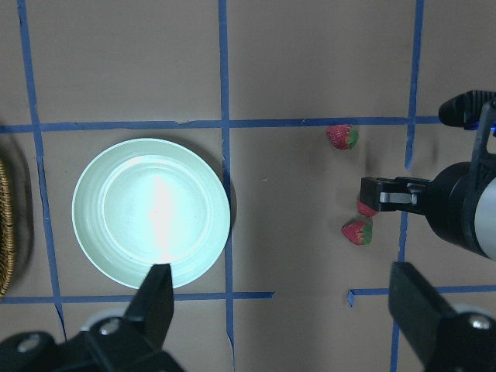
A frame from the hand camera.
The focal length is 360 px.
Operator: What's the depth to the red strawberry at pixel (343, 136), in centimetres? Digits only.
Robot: 43.4
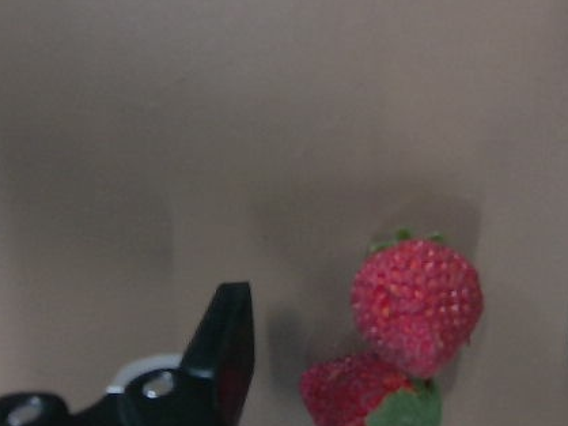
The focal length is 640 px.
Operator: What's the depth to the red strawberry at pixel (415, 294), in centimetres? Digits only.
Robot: 14.3
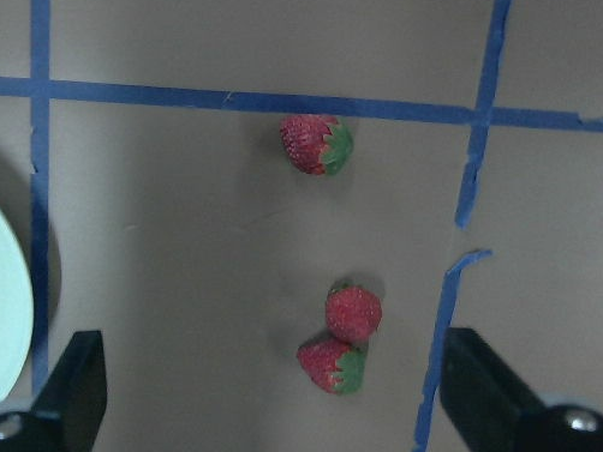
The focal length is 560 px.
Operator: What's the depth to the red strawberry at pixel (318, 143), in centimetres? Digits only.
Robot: 27.4
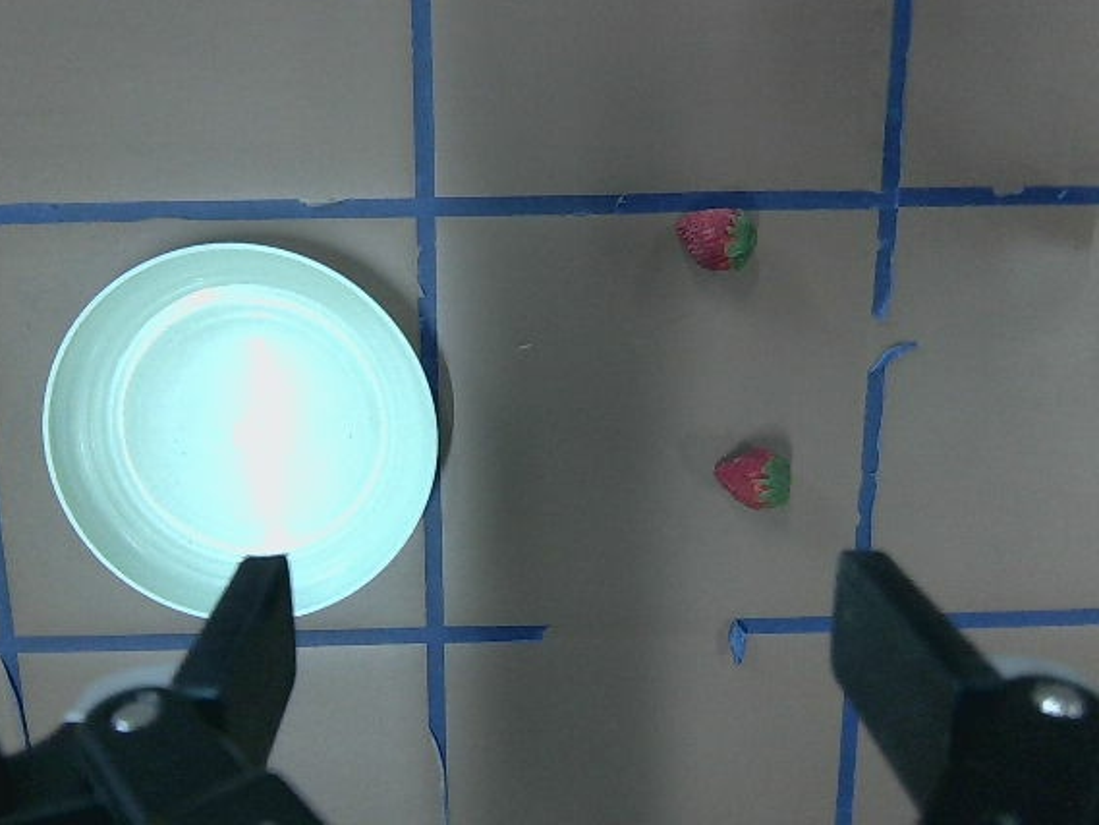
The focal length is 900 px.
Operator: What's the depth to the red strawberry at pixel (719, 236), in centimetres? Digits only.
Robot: 43.4
